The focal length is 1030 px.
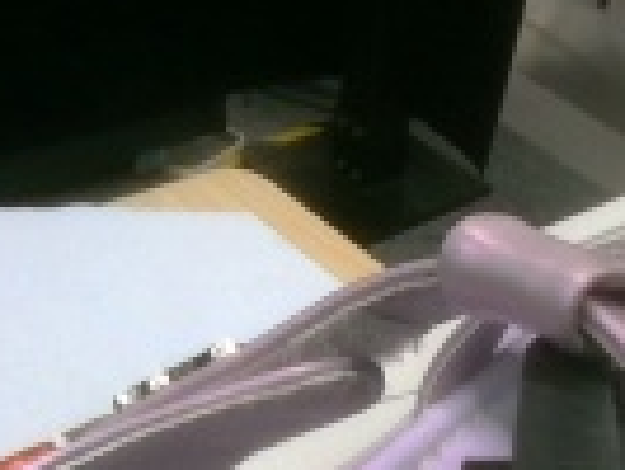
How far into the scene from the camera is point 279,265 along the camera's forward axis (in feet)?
1.706

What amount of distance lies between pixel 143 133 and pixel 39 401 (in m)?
0.970

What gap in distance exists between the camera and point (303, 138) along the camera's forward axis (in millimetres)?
1656

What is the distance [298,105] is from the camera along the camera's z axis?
1.586 meters

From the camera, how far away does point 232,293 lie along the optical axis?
503 millimetres

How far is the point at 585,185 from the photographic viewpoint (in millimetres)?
1850

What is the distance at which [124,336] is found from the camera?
1.563ft

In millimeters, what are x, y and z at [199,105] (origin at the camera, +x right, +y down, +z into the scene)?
(-133, -162, 1410)

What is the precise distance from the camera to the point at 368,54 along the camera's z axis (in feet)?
4.777

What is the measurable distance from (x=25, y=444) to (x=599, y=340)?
0.357 m

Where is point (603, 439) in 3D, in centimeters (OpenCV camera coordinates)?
(2.4, 1.7, 8.2)

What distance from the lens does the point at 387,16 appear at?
142.0cm

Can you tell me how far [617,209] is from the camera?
26.9cm

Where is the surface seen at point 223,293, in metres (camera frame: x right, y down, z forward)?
(-0.039, 0.028, 0.503)
